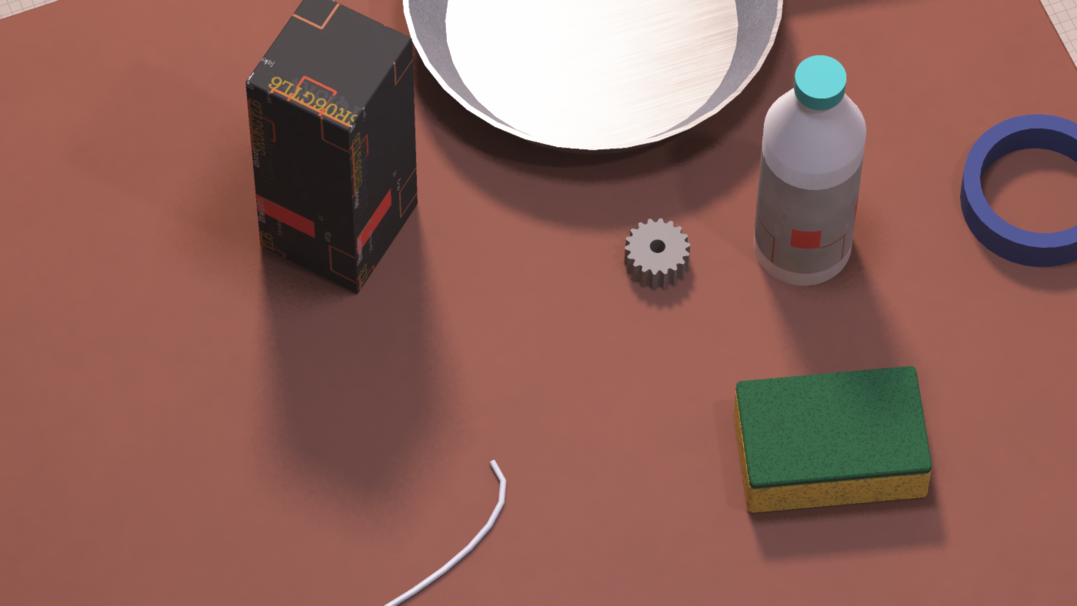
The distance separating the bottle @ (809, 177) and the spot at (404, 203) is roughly 0.27 m.
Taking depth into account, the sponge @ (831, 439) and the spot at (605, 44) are 0.33 m apart.
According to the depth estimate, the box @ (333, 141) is 2.71 m from the camera.
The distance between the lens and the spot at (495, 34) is 2.95 m.
